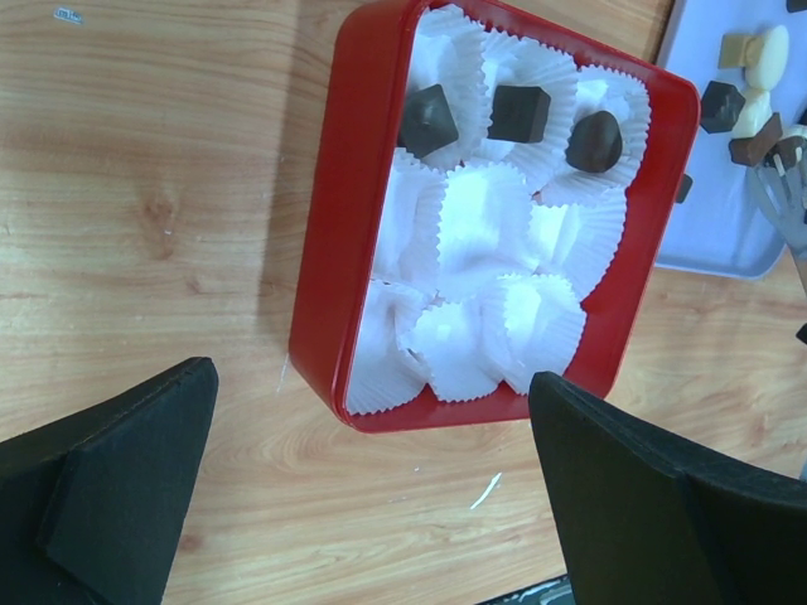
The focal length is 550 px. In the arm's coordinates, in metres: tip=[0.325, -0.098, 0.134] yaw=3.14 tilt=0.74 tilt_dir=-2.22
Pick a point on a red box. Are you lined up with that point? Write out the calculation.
Red box: pixel (372, 53)
Where the gripper would land, going straight down: (245, 275)
Offset right in the image ≈ 0.043 m
Offset up in the image ≈ 0.093 m
Image right, in the arm's axes = (cos(yaw), sin(yaw)) = (cos(3.14), sin(3.14)) = (-1.000, 0.002)
Image up, in the arm's axes = (-sin(yaw), cos(yaw)) = (-0.002, -1.000)
Move = offset right × image right + offset up × image up = 0.043 × (-1.000, 0.002) + 0.093 × (-0.002, -1.000) = (-0.043, -0.093) m
Goal = tip + move = (0.325, -0.098) + (-0.043, -0.093) = (0.282, -0.191) m
Length of the move = √((-0.043)² + (-0.093)²) = 0.102 m
Lined up (within 0.02 m)? 0.102 ≥ 0.02, so no
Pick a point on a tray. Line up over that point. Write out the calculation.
Tray: pixel (721, 240)
Where the gripper would land, going straight down: (245, 275)
Offset right in the image ≈ 0.378 m
Offset up in the image ≈ -0.010 m, ignoring height (the point only appears above the landing spot because of the viewpoint)
Image right, in the arm's axes = (cos(yaw), sin(yaw)) = (cos(3.14), sin(3.14)) = (-1.000, 0.002)
Image up, in the arm's axes = (-sin(yaw), cos(yaw)) = (-0.002, -1.000)
Move = offset right × image right + offset up × image up = 0.378 × (-1.000, 0.002) + (-0.010) × (-0.002, -1.000) = (-0.378, 0.011) m
Goal = tip + move = (0.325, -0.098) + (-0.378, 0.011) = (-0.053, -0.087) m
Length of the move = √((-0.378)² + 0.011²) = 0.378 m
Lined up before moving (within 0.02 m)? 0.378 ≥ 0.02, so no
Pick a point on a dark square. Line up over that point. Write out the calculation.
Dark square: pixel (521, 101)
Where the gripper would land, going straight down: (245, 275)
Offset right in the image ≈ 0.133 m
Offset up in the image ≈ 0.080 m
Image right, in the arm's axes = (cos(yaw), sin(yaw)) = (cos(3.14), sin(3.14)) = (-1.000, 0.002)
Image up, in the arm's axes = (-sin(yaw), cos(yaw)) = (-0.002, -1.000)
Move = offset right × image right + offset up × image up = 0.133 × (-1.000, 0.002) + 0.080 × (-0.002, -1.000) = (-0.133, -0.080) m
Goal = tip + move = (0.325, -0.098) + (-0.133, -0.080) = (0.192, -0.178) m
Length of the move = √((-0.133)² + (-0.080)²) = 0.155 m
Lined up before moving (within 0.02 m)? 0.155 ≥ 0.02, so no
